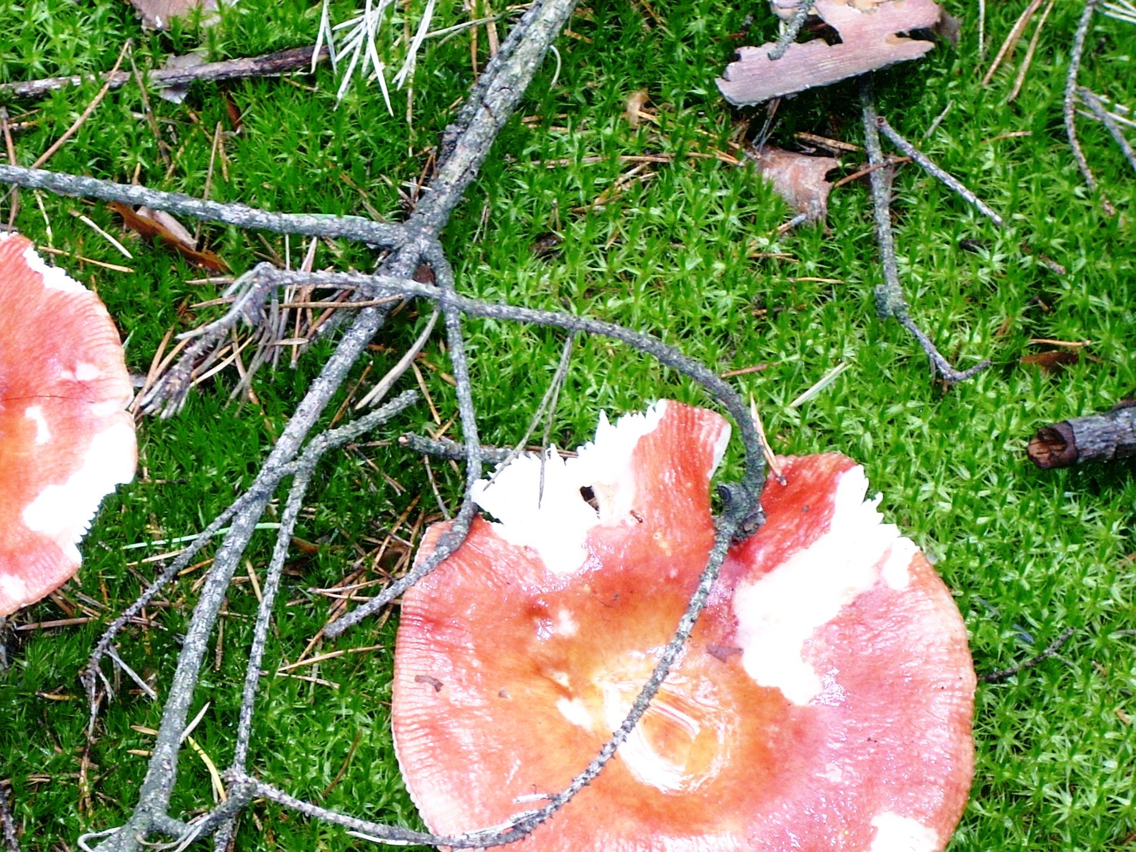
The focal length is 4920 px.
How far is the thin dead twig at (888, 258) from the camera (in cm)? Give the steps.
Opposite edges: (859, 81), (981, 370)
Real size ≈ 7.1 cm
Size in pixels = √((981 - 859)² + (370 - 81)²) = 314 px
Depth = focal length · real size / size in pixels = 4920 · 7.1 / 314 = 111.2 cm
